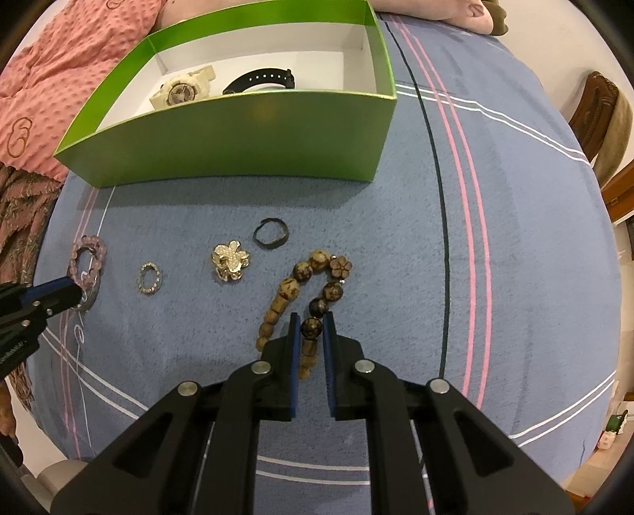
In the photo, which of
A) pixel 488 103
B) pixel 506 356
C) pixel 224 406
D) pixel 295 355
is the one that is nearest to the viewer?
pixel 224 406

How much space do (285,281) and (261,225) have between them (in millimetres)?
41

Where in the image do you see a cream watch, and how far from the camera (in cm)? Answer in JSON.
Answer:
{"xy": [180, 89], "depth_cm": 15.9}

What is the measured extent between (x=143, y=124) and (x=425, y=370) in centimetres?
22.2

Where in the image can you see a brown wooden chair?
(601,115)

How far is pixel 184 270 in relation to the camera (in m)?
0.146

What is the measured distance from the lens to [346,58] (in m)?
0.197

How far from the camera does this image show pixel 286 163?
14.5 centimetres

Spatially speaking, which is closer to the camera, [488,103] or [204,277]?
[204,277]

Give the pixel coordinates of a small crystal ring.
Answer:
(150, 279)

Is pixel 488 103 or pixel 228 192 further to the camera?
pixel 488 103

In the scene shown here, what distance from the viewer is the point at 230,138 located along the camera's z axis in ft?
0.397

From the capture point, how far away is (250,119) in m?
0.107

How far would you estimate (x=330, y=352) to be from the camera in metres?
0.090

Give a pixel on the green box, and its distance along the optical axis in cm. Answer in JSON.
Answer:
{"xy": [246, 130], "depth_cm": 11.5}

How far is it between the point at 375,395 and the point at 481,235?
0.141 metres

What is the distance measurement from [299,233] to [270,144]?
0.057 meters

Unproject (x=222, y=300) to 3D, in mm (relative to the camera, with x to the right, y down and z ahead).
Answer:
(-56, 26, 140)

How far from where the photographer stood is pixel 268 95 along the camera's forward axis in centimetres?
9.1

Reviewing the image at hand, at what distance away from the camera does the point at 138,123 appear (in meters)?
0.099

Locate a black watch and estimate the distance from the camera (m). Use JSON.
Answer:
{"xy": [262, 77], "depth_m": 0.173}

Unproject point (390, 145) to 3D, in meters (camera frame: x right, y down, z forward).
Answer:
(0.059, -0.087, 0.166)

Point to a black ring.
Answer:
(270,233)
